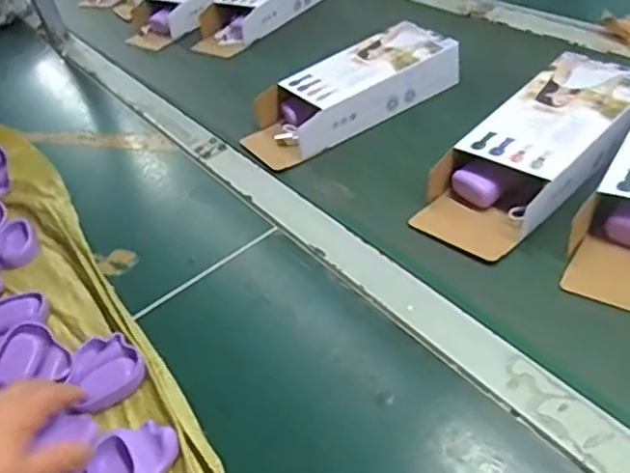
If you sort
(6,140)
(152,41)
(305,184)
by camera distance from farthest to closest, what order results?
(152,41)
(6,140)
(305,184)

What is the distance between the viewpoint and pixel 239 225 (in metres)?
0.611

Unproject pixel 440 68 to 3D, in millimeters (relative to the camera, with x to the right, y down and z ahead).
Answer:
(139, -187, 698)

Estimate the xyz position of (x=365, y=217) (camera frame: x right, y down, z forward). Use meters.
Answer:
(0.047, -0.017, 0.585)

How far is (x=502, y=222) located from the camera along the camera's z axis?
0.537 metres

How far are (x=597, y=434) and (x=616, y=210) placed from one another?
7.52 inches

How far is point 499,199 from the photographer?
1.805ft

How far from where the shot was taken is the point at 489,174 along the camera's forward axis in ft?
1.820

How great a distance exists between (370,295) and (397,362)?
0.235 feet

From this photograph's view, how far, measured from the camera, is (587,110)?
1.822 feet

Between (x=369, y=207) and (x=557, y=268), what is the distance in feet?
0.592

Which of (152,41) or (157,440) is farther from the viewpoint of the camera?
(152,41)

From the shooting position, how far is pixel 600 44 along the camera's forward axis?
28.57 inches

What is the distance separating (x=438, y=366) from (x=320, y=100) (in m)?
0.326

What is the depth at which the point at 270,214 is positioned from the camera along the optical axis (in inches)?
24.13

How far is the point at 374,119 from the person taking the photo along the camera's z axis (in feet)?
2.256

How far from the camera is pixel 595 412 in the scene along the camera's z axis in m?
0.402

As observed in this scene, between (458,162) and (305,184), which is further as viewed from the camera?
(305,184)

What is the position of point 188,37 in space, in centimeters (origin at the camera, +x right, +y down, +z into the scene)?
(-19.5, -30.7, 97.0)

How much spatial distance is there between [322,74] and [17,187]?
37.7cm

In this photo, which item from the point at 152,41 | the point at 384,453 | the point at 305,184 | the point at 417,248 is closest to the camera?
the point at 384,453

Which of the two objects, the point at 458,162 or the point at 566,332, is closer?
the point at 566,332

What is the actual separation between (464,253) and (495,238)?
0.028 metres
